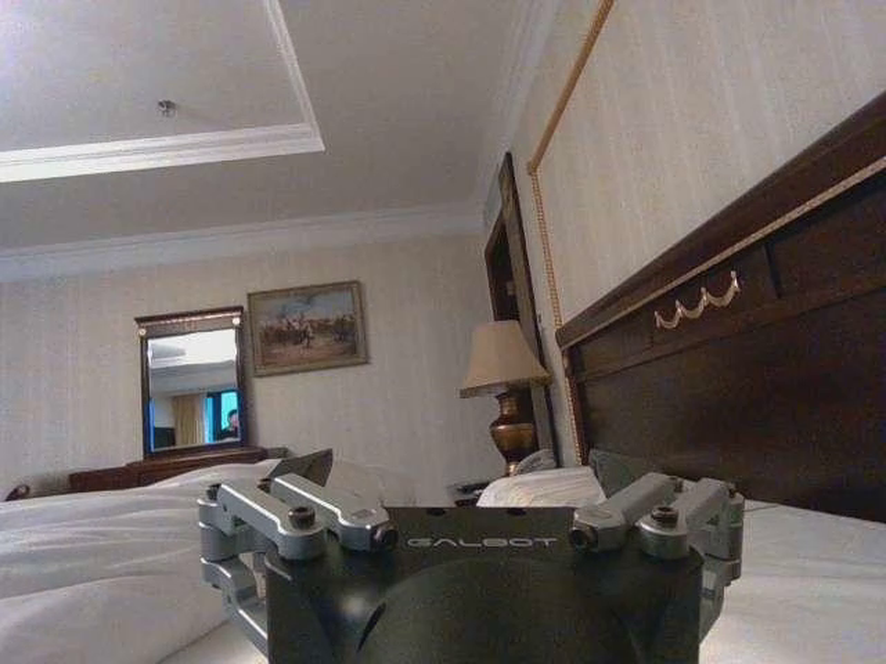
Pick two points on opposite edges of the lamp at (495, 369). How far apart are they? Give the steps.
Real size ≈ 55.0 cm
Edges: (473, 332), (535, 436)
Size in the image = √((535 - 473)² + (436 - 332)²) = 121 px
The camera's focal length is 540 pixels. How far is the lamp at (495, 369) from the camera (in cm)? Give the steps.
Depth = focal length · real size / size in the image = 540 · 55.0 / 121 = 245.5 cm
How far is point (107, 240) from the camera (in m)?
3.79
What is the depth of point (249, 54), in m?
2.39
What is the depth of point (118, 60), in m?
2.31
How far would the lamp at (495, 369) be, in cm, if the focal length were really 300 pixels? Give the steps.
Depth = focal length · real size / size in the image = 300 · 55.0 / 121 = 136.4 cm
